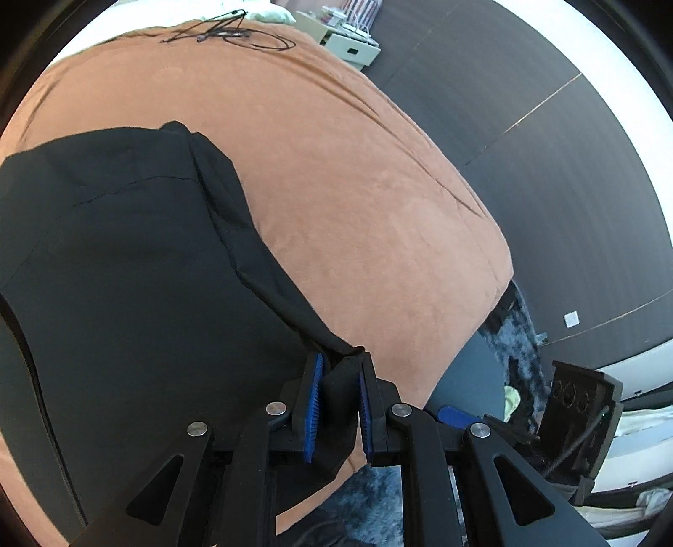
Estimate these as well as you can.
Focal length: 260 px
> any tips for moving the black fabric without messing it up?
grip it gently by an edge and lift slowly so it doesn't bunch up or drag.
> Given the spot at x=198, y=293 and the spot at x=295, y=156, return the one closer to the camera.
The spot at x=198, y=293
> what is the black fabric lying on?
it's lying on the tan, soft-looking bed-like surface.
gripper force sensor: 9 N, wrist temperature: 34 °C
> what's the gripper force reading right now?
the gripper force is reading 9 N.
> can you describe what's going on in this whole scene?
a gripper with blue pads is holding the edge of a piece of black fabric spread over a tan, bed-like surface. there are some dark cables at the far end of that surface, and a dark panelled wall runs along the right. a patterned blue-grey rug or carpet shows on the floor below.
